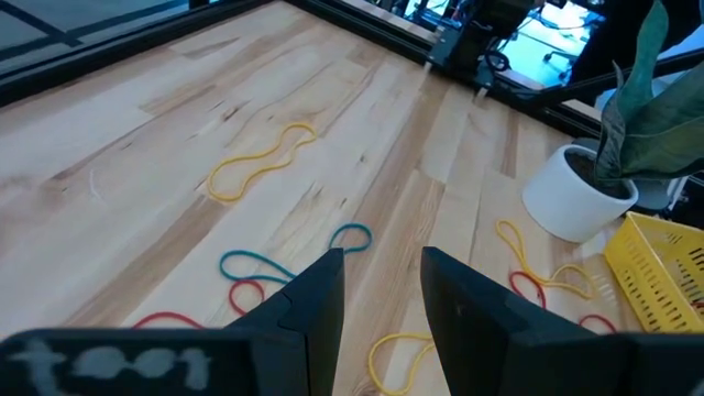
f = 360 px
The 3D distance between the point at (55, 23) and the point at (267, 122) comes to 2.145 metres.
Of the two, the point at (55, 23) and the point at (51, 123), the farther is the point at (55, 23).
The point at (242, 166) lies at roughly 0.354 metres from the camera.
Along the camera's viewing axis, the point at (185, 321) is 0.242 metres out.
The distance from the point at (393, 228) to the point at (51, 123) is 0.331 metres.
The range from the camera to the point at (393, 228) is 0.357 metres.
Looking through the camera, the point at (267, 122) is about 0.410 metres away.
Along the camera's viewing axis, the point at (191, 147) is 0.351 metres out.
